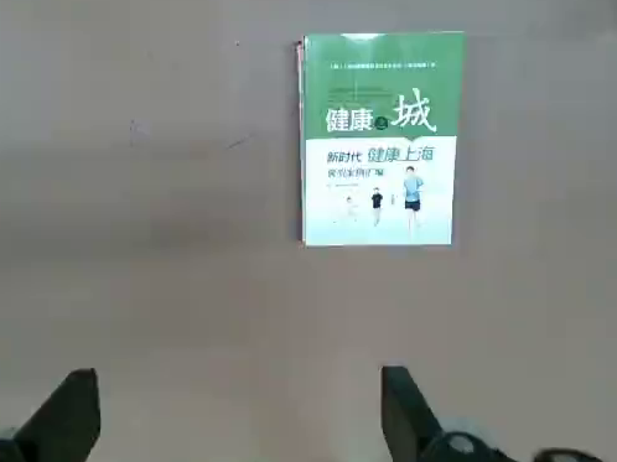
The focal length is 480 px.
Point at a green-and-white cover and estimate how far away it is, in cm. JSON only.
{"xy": [380, 93], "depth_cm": 53.0}
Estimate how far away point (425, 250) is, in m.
0.616
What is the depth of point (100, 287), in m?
0.626
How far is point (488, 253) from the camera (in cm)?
61.7
